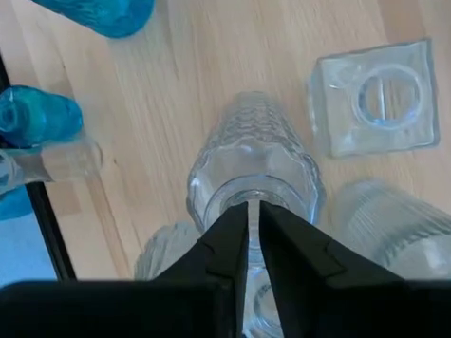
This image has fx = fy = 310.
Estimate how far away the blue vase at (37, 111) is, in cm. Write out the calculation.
Real size ≈ 6.3 cm
Endpoints: (37, 89), (37, 144)
Apparent size = 144 - 89 = 55 px
Depth = focal length · real size / apparent size = 310 · 6.3 / 55 = 35.5 cm
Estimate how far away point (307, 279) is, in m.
0.065
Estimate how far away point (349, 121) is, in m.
0.147
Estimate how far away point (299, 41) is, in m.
0.216
